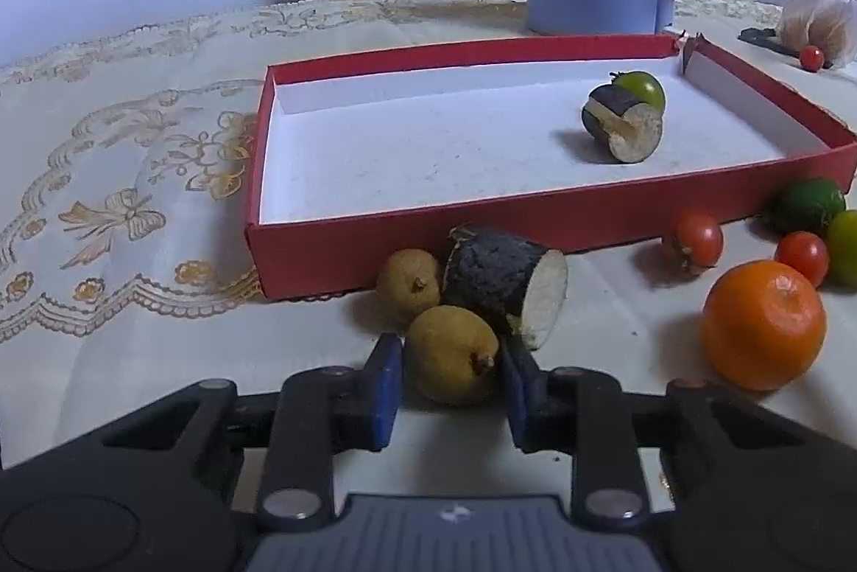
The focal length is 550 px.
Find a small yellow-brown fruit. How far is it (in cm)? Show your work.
Location: (451, 355)
Endpoints: (442, 405), (458, 306)
Size in the image = √((458 - 442)² + (405 - 306)²) = 100 px
Real size ≈ 2.8 cm
Distance from the camera = focal length × real size / size in the image = 550 × 2.8 / 100 = 15.4 cm
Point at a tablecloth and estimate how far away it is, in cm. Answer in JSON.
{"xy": [102, 337], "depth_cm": 17.6}
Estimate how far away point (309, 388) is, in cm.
9.3
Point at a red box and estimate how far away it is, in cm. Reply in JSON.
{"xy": [544, 217], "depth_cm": 20.3}
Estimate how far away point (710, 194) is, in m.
0.219
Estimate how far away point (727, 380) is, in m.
0.160
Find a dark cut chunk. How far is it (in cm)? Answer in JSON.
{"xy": [502, 281], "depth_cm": 16.5}
